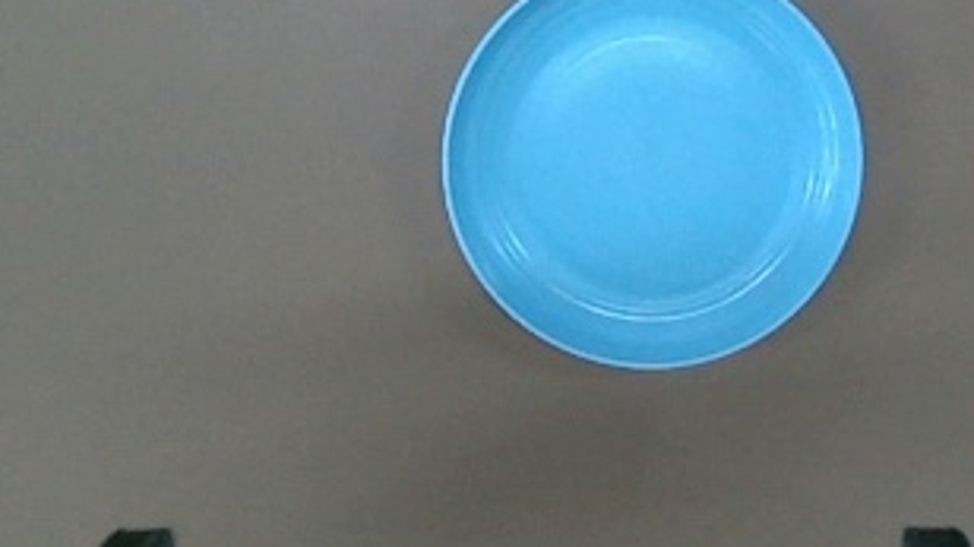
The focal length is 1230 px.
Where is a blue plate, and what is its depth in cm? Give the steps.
Pixel: (656, 134)
Edge pixels: (444, 161), (861, 161)
Size in pixels = 861 - 444 = 417 px
Real size ≈ 19.6 cm
Distance from the camera = focal length * real size / size in pixels = 1230 * 19.6 / 417 = 57.8 cm
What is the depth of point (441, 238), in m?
0.601
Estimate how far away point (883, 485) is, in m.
0.618
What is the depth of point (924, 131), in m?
0.604
